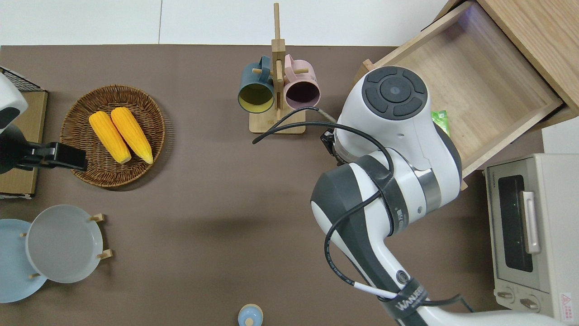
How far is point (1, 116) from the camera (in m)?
0.348
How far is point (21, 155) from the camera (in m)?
0.412
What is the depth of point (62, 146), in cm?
44.2
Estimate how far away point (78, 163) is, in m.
0.472
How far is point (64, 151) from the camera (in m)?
0.444
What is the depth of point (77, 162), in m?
0.468
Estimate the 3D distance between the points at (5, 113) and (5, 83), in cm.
3.6
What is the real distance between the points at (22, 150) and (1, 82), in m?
0.098
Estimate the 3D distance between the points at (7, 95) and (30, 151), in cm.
10.3
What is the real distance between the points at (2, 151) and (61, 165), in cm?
9.2
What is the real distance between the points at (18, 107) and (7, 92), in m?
0.018
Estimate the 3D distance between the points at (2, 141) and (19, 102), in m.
0.066
